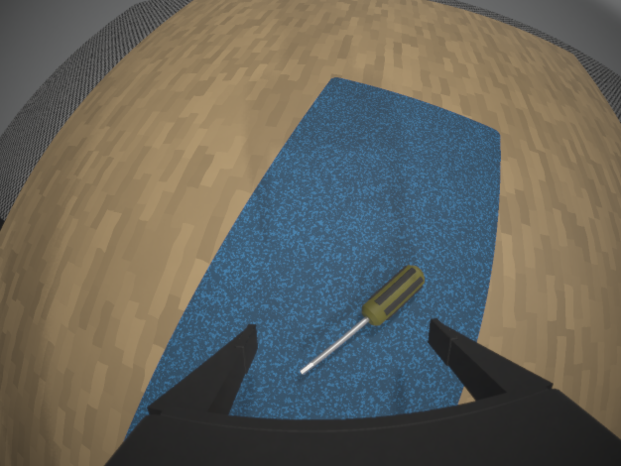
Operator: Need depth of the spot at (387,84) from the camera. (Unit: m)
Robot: 0.328
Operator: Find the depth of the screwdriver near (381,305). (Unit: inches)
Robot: 7.5
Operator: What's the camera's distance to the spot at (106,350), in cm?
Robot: 19.7
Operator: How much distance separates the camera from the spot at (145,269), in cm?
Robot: 23.1
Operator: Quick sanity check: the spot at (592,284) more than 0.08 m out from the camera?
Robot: yes
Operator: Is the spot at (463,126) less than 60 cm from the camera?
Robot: yes
